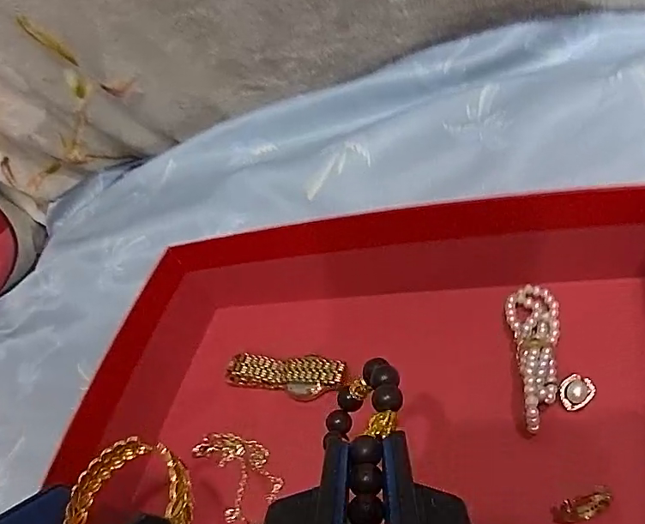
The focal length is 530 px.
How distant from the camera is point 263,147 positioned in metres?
0.368

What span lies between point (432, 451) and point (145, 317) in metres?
0.150

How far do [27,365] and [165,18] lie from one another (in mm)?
275

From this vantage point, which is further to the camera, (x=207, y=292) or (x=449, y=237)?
(x=207, y=292)

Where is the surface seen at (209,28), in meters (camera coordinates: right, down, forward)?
(-0.084, -0.172, 0.359)

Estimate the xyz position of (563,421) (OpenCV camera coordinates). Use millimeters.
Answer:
(85, 55, 167)

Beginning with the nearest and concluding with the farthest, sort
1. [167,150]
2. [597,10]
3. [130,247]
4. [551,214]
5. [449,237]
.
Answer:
[551,214]
[449,237]
[597,10]
[130,247]
[167,150]

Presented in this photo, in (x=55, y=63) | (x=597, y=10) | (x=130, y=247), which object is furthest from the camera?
(x=55, y=63)

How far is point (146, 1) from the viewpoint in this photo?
34.1 centimetres

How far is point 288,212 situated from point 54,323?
0.202 meters

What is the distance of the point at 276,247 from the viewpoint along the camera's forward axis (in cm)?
24.6

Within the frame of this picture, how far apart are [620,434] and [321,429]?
0.386 feet

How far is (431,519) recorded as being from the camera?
0.082m

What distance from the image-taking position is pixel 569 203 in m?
0.182

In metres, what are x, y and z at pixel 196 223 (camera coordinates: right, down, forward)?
(-0.083, -0.026, 0.344)

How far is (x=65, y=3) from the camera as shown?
0.344m

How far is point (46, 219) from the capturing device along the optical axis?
1.818 feet

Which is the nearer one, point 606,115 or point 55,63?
point 606,115

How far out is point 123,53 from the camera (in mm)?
383

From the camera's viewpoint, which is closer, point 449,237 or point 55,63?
point 449,237

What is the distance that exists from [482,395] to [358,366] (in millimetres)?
57

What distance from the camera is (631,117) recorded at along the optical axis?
222 mm

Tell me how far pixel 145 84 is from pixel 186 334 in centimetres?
24.3
